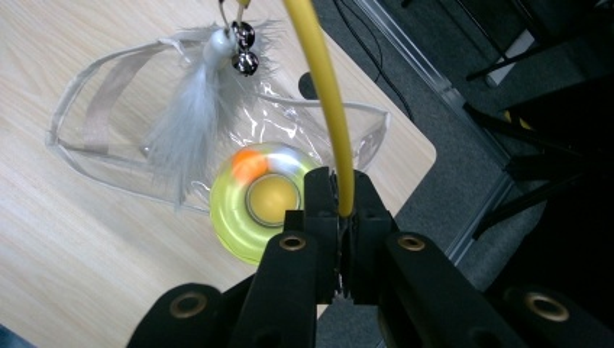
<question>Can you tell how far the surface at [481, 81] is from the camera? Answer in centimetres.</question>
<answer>142</answer>
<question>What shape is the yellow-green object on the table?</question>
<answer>Round, like a ring</answer>
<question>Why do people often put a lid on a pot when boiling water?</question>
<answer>A lid traps heat, so the water boils faster.</answer>
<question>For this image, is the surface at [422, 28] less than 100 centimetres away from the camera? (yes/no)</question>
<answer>No.</answer>
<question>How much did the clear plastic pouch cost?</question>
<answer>I can't tell the pouch's price from the photo.</answer>
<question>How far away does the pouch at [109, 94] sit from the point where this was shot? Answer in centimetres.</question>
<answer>35</answer>
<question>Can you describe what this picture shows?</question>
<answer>A black gripper is held over a light wooden table with a clear plastic pouch, a fluffy grey-white toy with shiny bells, and a round yellow-green object, with a dark carpeted floor beside it.</answer>
